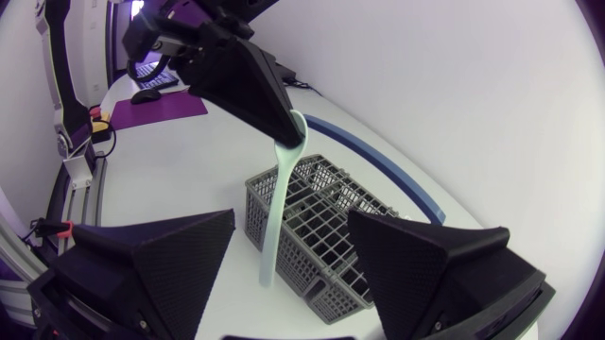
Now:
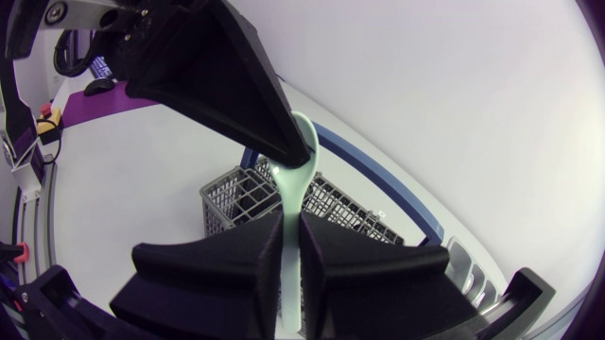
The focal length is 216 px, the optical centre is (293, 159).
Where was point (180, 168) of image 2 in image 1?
[224, 169]
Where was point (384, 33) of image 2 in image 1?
[407, 44]
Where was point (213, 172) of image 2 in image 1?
[253, 173]
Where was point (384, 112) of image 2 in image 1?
[411, 121]
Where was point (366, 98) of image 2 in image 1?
[394, 108]
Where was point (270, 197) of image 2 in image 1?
[304, 190]
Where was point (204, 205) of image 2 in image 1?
[248, 194]
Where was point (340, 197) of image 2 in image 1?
[364, 194]
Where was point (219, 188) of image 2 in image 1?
[262, 182]
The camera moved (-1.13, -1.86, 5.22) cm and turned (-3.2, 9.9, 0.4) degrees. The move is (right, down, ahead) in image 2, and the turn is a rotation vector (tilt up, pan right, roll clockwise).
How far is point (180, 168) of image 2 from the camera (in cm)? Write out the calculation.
Same point in image 1: (224, 169)
Lens distortion: too large to triangulate
Depth by eye ≈ 37.5 cm
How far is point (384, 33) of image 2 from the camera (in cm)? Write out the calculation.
Same point in image 1: (407, 44)
Lens distortion: too large to triangulate
Depth by eye ≈ 57.1 cm
